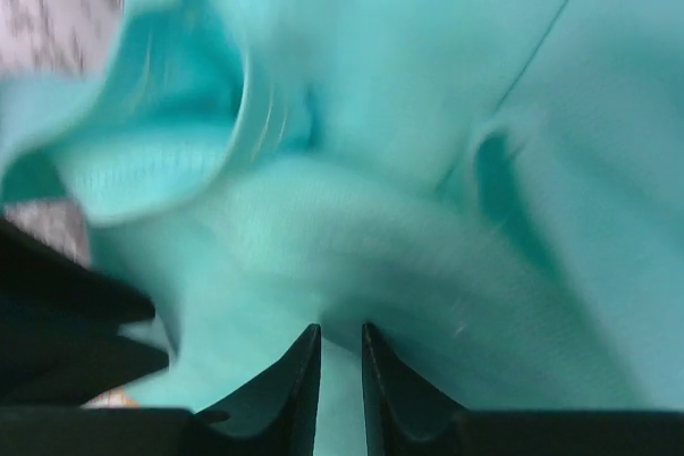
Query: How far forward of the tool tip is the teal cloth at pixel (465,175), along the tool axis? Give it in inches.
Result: Still 0.5 inches.
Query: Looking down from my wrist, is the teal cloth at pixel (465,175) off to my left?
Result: No
